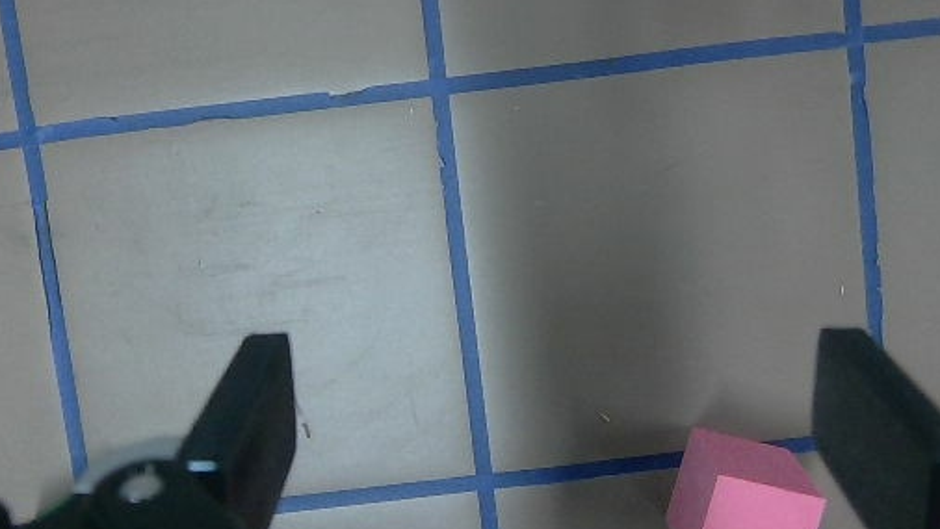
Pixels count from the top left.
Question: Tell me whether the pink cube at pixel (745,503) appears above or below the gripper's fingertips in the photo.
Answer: In the photo, the pink cube at pixel (745,503) is below the gripper's fingertips.

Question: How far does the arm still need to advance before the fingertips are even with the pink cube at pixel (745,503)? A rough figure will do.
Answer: The pink cube at pixel (745,503): 26 centimeters.

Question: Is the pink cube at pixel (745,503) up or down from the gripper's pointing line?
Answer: Move down.

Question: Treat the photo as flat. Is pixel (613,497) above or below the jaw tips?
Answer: In the photo, pixel (613,497) is below the jaw tips.

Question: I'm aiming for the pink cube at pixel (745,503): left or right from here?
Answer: Right.

